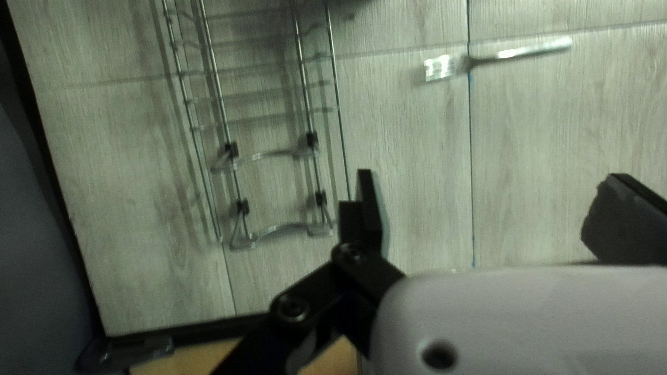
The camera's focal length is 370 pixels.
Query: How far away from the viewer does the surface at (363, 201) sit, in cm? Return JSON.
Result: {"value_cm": 12.2}
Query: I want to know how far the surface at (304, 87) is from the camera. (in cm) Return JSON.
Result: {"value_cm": 40.6}
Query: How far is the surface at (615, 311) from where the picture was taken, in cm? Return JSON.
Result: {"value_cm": 7.1}
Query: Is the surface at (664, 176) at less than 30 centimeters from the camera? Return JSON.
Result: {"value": false}
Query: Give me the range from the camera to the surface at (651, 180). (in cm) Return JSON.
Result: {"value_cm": 48.0}
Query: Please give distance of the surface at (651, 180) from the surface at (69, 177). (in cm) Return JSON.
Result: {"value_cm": 70.4}
